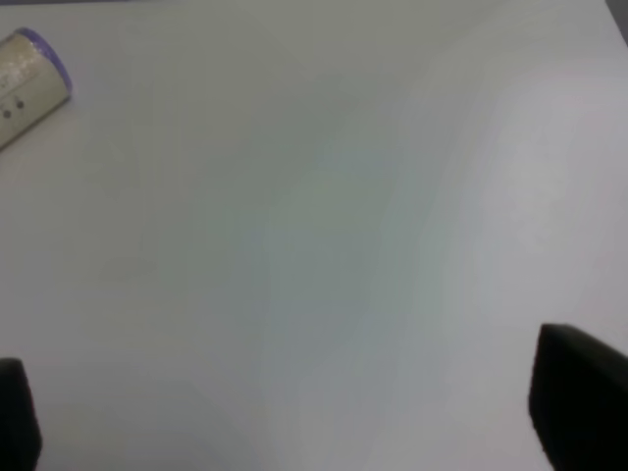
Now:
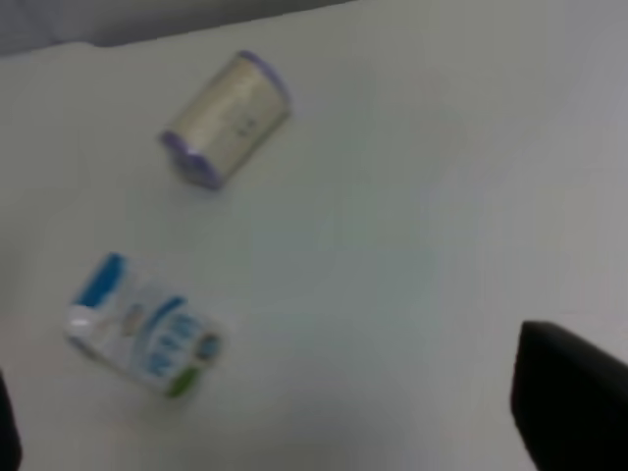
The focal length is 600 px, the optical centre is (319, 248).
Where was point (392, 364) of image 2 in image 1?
[163, 361]
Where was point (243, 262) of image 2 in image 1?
[2, 255]
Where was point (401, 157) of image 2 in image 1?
[189, 156]
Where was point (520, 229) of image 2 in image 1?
[297, 231]
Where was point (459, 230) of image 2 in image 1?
[241, 229]
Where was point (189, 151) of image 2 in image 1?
out of view
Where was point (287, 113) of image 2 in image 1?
[67, 100]
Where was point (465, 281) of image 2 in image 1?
[243, 278]
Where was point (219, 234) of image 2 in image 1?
out of view
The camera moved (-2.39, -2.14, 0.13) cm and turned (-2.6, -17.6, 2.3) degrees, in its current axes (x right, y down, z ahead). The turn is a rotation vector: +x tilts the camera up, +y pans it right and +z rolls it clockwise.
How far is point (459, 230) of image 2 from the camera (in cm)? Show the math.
Match in image 1: (241, 229)
Lens distortion: small
With the camera's turn undone = (241, 229) rotated by (2.6, 17.6, -2.3) degrees = (426, 201)
Parallax in x = 426 - 459 = -33 px
Pixels from centre = 426 - 319 = 107 px
Depth = (focal length * move right - pixels from centre * move ahead) / parallax = (600 * (-2.39) - 107 * 0.13) / (-33) = (-1434 - 13.91) / (-33) = -1447.91 / (-33) = 43.9 cm
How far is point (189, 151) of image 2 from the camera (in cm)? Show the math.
Match in image 1: out of view, so can't triangulate
Estimated depth ~ 47.3 cm
